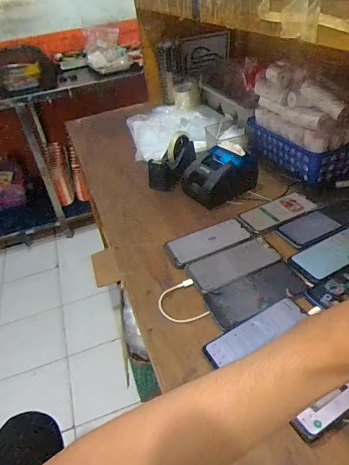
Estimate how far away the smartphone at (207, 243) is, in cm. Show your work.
Edges: (169, 257), (242, 225)
Physical size across the line of sight ~ 16.3 cm
Size in pixels = sqrt((242 - 169)**2 + (257 - 225)**2) = 80 px
Focal length ~ 340 px
Depth = focal length * physical size / size in pixels = 340 * 16.3 / 80 = 69.3 cm
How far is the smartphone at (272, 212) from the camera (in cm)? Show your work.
Edges: (245, 226), (308, 199)
Physical size across the line of sight ~ 15.1 cm
Size in pixels = sqrt((308 - 245)**2 + (226 - 199)**2) = 69 px
Depth = focal length * physical size / size in pixels = 340 * 15.1 / 69 = 74.4 cm
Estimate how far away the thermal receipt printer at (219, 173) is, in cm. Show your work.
Edges: (185, 193), (253, 156)
Physical size across the line of sight ~ 18.7 cm
Size in pixels = sqrt((253 - 185)**2 + (193 - 156)**2) = 77 px
Depth = focal length * physical size / size in pixels = 340 * 18.7 / 77 = 82.6 cm
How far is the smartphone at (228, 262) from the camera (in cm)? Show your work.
Edges: (193, 282), (273, 248)
Physical size across the line of sight ~ 16.2 cm
Size in pixels = sqrt((273 - 193)**2 + (282 - 248)**2) = 87 px
Depth = focal length * physical size / size in pixels = 340 * 16.2 / 87 = 63.3 cm
